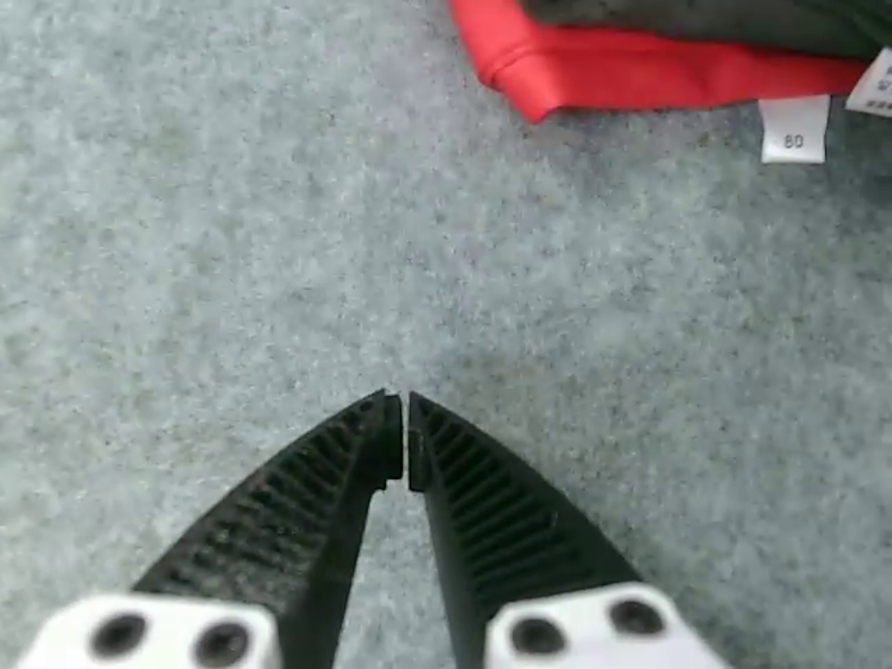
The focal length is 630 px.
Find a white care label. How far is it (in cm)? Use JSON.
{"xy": [795, 127], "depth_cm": 13.7}
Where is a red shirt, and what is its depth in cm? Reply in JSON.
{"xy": [629, 63], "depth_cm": 12.8}
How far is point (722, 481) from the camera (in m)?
0.13
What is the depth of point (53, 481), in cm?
14.5
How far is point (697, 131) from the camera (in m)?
0.14
